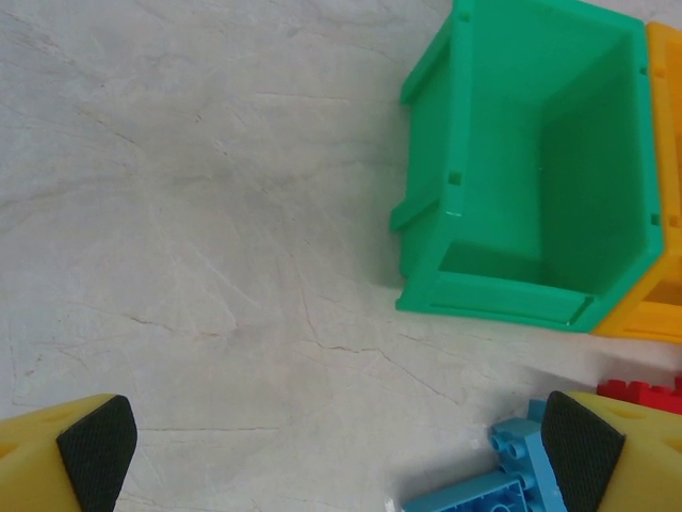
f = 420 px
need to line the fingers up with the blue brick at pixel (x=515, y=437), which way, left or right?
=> right
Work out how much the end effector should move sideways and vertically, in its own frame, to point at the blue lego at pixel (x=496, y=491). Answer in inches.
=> right: 3.5 inches; down: 5.7 inches
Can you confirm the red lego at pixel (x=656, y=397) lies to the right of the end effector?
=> yep
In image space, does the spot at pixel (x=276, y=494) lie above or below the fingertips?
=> below
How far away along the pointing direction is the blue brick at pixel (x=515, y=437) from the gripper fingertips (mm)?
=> approximately 94 millimeters
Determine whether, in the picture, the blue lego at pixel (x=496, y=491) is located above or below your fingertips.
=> below
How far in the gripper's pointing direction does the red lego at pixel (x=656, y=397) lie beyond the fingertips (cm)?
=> approximately 11.5 centimeters
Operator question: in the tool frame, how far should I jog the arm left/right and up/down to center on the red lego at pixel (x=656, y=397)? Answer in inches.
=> right: 7.5 inches; down: 4.3 inches
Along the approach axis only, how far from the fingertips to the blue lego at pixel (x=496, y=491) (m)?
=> approximately 0.081 meters
